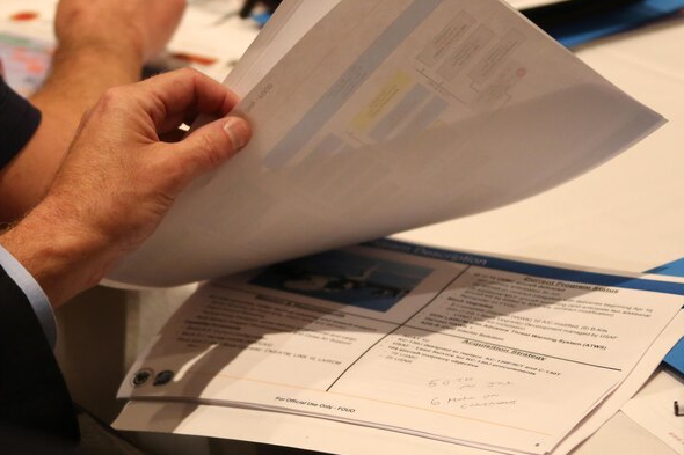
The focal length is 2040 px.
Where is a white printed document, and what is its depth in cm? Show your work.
Position in the image: (416, 345)
Opposite edges: (129, 371), (669, 340)
Span in pixels = sqrt((669 - 129)**2 + (371 - 340)**2) = 541 px
True span ~ 28.1 cm
Distance from the camera = focal length * true span / span in pixels = 2040 * 28.1 / 541 = 106.0 cm
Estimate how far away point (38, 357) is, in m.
1.046
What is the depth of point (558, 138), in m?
1.071
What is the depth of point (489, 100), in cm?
104.8
